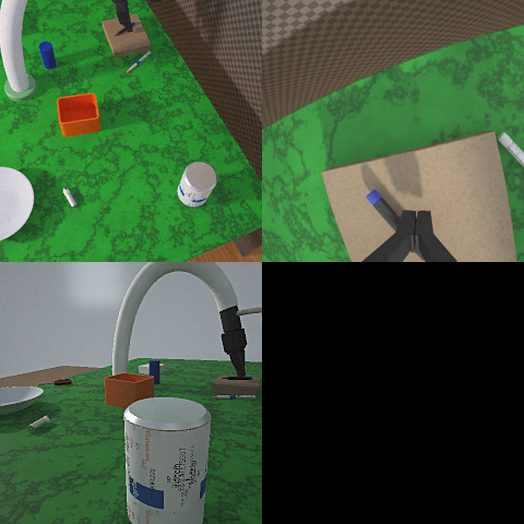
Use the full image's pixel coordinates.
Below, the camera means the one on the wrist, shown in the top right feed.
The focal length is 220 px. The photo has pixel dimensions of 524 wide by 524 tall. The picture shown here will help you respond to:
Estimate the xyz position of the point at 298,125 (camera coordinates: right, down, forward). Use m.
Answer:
(-0.100, -0.006, 0.218)

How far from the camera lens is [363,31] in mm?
361

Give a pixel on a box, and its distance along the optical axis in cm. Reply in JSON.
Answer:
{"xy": [434, 186], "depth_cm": 15.4}

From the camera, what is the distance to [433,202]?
0.506 feet

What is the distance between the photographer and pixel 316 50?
368 mm

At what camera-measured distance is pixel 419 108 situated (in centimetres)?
18.3

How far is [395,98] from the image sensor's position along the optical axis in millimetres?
188

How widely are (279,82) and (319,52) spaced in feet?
0.43

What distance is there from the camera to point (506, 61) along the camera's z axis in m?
0.16

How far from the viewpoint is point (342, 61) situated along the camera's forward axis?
0.46m

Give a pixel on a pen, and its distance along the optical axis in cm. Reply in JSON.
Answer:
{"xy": [386, 211], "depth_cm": 15.4}

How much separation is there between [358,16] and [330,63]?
160 mm

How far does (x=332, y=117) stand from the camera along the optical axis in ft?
0.68

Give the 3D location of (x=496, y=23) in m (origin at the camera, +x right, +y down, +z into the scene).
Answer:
(0.245, -0.267, 0.452)
